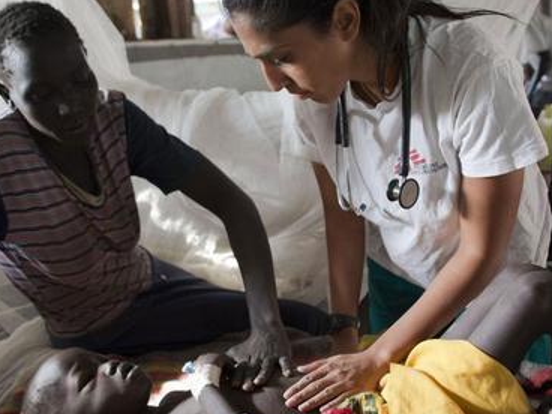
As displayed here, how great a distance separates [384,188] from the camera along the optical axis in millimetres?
1365

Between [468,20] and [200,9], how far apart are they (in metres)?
3.69

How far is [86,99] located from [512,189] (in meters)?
0.85

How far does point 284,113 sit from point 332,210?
1022mm

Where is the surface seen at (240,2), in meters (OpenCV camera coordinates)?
(-0.06, -0.33, 1.06)

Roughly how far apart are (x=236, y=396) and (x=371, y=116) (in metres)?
0.62

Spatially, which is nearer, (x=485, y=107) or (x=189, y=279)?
(x=485, y=107)

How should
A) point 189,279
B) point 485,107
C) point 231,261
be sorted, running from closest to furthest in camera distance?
1. point 485,107
2. point 189,279
3. point 231,261

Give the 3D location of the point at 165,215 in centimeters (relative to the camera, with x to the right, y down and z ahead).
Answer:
(-42, 3, 250)

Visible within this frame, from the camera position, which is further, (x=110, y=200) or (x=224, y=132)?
(x=224, y=132)

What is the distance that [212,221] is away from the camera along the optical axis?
2.46 metres

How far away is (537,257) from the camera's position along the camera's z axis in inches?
57.5

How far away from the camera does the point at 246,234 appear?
159 cm

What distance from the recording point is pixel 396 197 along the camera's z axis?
1.33 metres

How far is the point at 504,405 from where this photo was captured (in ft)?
3.51

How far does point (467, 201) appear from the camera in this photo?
3.99 ft

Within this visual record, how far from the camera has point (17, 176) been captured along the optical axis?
53.2 inches

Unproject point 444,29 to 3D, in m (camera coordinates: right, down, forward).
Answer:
(0.31, -0.33, 1.22)

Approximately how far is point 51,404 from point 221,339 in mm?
533

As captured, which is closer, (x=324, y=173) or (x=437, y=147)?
(x=437, y=147)

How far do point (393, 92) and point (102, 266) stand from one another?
0.79m

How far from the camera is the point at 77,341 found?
1.63 m

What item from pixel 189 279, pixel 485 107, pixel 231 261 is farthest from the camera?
pixel 231 261
